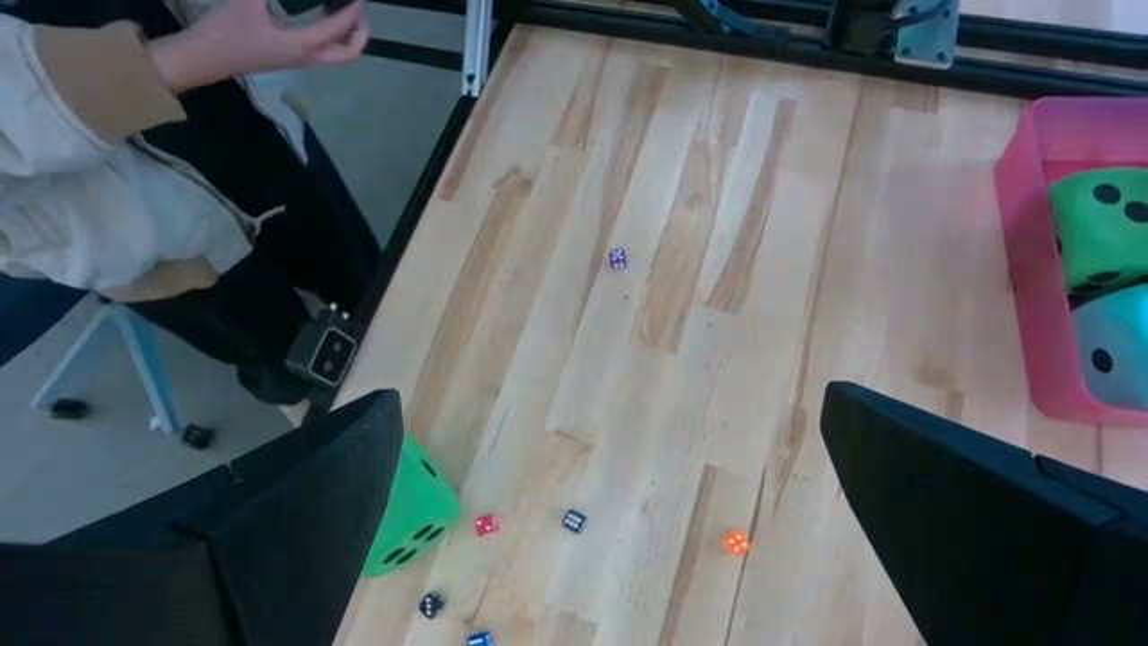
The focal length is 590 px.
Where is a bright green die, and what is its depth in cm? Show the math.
Position in the image: (1098, 196)
Edges: (1099, 171), (1099, 295)
Span in pixels = 295 - 171 = 124 px
Real span ≈ 8.9 cm
Depth = focal length * real span / span in pixels = 590 * 8.9 / 124 = 42.3 cm
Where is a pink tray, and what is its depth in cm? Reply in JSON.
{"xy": [1078, 135], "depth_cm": 48.8}
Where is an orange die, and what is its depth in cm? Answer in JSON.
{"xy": [736, 541], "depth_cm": 43.3}
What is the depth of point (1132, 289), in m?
0.388
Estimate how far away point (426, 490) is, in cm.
42.4
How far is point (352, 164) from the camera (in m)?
1.656
